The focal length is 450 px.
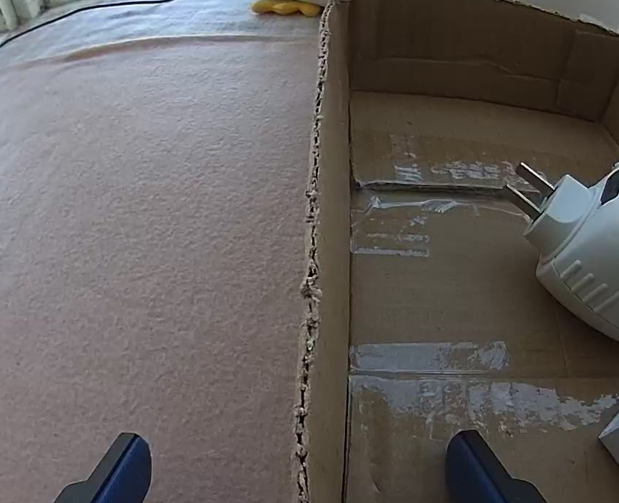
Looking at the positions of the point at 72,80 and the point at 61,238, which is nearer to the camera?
the point at 61,238

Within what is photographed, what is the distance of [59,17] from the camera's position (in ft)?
1.321

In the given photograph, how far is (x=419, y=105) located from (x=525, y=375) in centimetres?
14.8

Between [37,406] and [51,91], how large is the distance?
24.7 centimetres

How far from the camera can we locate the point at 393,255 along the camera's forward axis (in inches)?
6.28

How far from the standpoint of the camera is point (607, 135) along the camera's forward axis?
21.1 centimetres

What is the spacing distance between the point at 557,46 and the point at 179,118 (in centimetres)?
20.9

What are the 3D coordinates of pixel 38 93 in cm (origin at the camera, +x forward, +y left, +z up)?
(27.9, 20.2, 12.8)

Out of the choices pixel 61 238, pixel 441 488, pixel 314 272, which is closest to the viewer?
pixel 314 272

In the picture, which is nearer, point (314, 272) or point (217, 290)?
point (314, 272)

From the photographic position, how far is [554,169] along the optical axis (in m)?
0.190

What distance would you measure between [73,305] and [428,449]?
0.139m

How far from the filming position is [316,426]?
0.240 feet

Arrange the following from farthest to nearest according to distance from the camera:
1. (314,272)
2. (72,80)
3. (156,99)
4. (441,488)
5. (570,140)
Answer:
1. (72,80)
2. (156,99)
3. (570,140)
4. (441,488)
5. (314,272)

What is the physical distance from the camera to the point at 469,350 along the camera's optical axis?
13.5 centimetres

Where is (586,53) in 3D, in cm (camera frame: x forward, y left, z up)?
(19.2, -14.9, 11.3)

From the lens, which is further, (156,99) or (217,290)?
(156,99)

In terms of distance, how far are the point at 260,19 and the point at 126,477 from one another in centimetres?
33.4

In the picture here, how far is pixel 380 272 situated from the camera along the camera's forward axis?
0.509 ft

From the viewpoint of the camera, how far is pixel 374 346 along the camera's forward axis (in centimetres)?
13.7

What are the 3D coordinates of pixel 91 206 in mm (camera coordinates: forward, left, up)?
(192, 101, 24)

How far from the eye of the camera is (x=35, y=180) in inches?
8.22

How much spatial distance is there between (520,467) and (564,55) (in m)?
0.207
